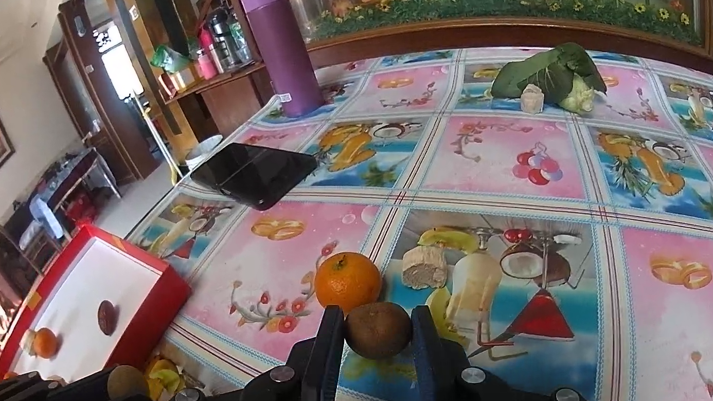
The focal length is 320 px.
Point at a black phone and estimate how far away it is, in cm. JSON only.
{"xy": [251, 173], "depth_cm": 30.3}
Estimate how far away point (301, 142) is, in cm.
35.4
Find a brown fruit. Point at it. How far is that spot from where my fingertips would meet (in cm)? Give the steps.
Where the fingertips would meet: at (376, 320), depth ≈ 12.9 cm
Brown fruit: at (377, 329), depth ≈ 11.3 cm
Ahead = object depth − fingertip depth = 11.3 − 12.9 = -1.6 cm
Right of the fingertips ≈ 0.0 cm
Down from the fingertips ≈ -0.1 cm
Straight-line distance = √(ahead² + right² + down²) = √((-1.6)² + 0.0² + (-0.1)²) = 1.6 cm
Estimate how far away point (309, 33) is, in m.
1.23
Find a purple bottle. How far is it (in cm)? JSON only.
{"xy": [266, 1], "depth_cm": 31.3}
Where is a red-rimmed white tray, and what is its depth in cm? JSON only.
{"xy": [137, 292], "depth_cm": 21.7}
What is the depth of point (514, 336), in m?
0.14
